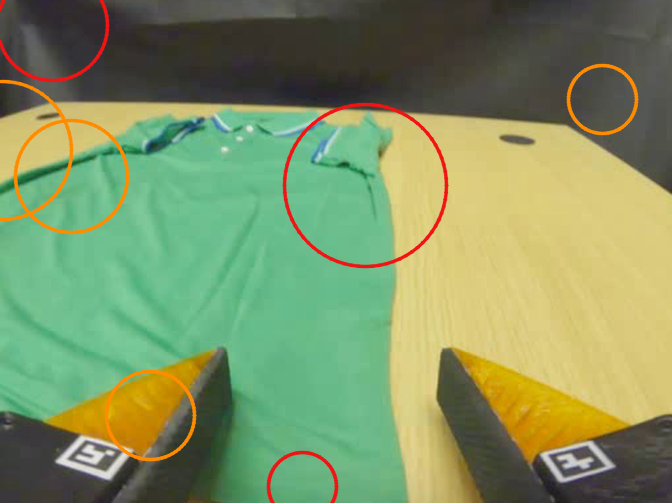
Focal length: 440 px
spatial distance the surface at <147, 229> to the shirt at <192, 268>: 2.9 in
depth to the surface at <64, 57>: 29.9 in
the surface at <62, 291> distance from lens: 9.3 in
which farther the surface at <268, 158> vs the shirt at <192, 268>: the surface at <268, 158>
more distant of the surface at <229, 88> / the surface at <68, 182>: the surface at <229, 88>
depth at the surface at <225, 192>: 15.1 in
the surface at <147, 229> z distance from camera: 12.4 in
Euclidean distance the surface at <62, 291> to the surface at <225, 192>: 7.6 in
